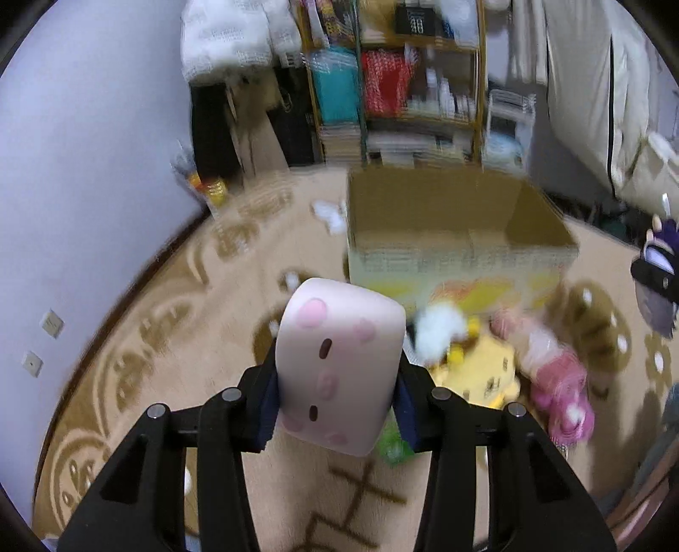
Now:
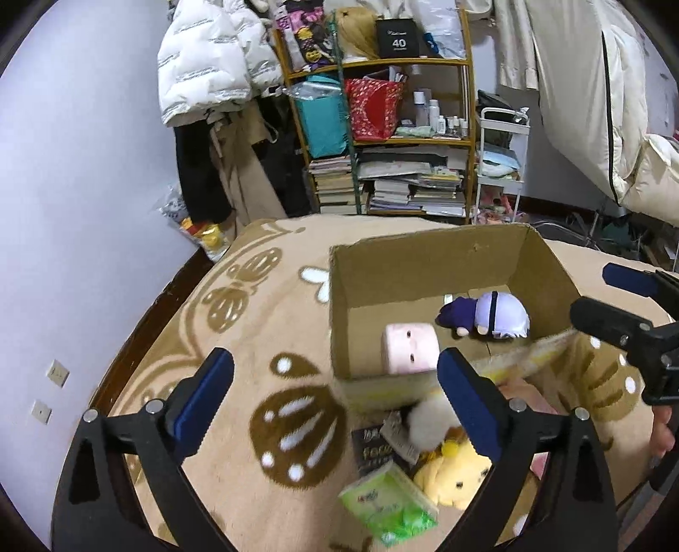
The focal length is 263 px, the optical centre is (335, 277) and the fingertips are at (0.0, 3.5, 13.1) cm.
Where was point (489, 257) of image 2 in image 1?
[490, 196]
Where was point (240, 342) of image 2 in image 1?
[249, 263]
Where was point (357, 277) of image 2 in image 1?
[368, 201]
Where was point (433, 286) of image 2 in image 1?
[437, 219]
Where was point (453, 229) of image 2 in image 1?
[459, 168]
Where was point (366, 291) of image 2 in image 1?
[377, 214]
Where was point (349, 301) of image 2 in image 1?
[359, 222]
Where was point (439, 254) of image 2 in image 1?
[443, 188]
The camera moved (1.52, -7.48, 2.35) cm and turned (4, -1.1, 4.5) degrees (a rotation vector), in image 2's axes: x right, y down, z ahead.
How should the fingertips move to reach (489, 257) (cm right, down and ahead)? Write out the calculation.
In image 1: (490, 196)
Lens distortion: too large to triangulate
Estimated depth: about 28.1 cm
Right of the camera: about 18.8 cm
Down from the camera: about -2.4 cm
From the fingertips = (right, down, depth) - fingertips = (18.8, -2.4, 28.1) - (0.0, 3.5, 13.1) = (18.8, -5.9, 15.0) cm
Is that point where the fingertips would close? no
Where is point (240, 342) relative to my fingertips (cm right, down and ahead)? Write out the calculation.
In image 1: (249, 263)
Lens distortion: too large to triangulate
Estimated depth: about 32.5 cm
Right of the camera: about -12.6 cm
Down from the camera: about 8.6 cm
From the fingertips = (right, down, depth) - fingertips = (-12.6, 8.6, 32.5) - (0.0, 3.5, 13.1) = (-12.6, 5.1, 19.4) cm
Is that point where the fingertips would close? no
